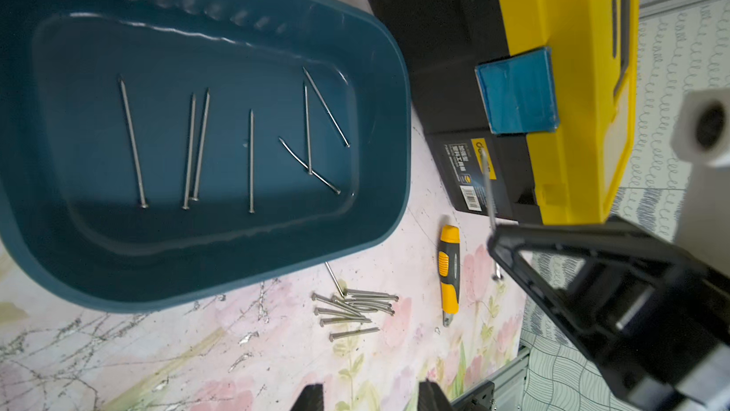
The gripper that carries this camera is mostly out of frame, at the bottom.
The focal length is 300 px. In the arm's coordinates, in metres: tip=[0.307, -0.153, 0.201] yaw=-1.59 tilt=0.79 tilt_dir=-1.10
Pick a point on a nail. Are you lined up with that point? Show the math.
Nail: at (145, 204)
Going straight down, the gripper lands at: (212, 277)
Offset right in the picture: about -0.038 m
Offset up in the picture: about 0.055 m
Picture right, in the arm's axes = (cos(yaw), sin(yaw)) = (cos(-1.59), sin(-1.59)) = (-0.019, -1.000)
Picture up, in the arm's axes = (-sin(yaw), cos(yaw)) = (1.000, -0.019)
Move = offset right * picture right + offset up * picture up = -0.038 * (-0.019, -1.000) + 0.055 * (1.000, -0.019) = (0.056, 0.037) m
Target = tip + move = (0.307, -0.153) + (0.056, 0.037) = (0.363, -0.116) m
Length of the move = sqrt(0.056^2 + 0.037^2) = 0.067 m
Lined up (within 0.02 m)? 0.067 >= 0.02, so no
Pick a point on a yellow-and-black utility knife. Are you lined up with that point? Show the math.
Yellow-and-black utility knife: at (448, 245)
Going straight down, the gripper lands at: (212, 277)
Offset right in the picture: about 0.295 m
Offset up in the picture: about -0.008 m (measured parallel to the ground, though from here the point appears above the landing spot)
Picture right, in the arm's axes = (cos(yaw), sin(yaw)) = (cos(-1.59), sin(-1.59)) = (-0.019, -1.000)
Picture up, in the arm's axes = (-sin(yaw), cos(yaw)) = (1.000, -0.019)
Move = offset right * picture right + offset up * picture up = 0.295 * (-0.019, -1.000) + (-0.008) * (1.000, -0.019) = (-0.014, -0.295) m
Target = tip + move = (0.307, -0.153) + (-0.014, -0.295) = (0.293, -0.448) m
Length of the move = sqrt((-0.014)^2 + (-0.295)^2) = 0.295 m
Lined up (within 0.02 m)? 0.295 >= 0.02, so no
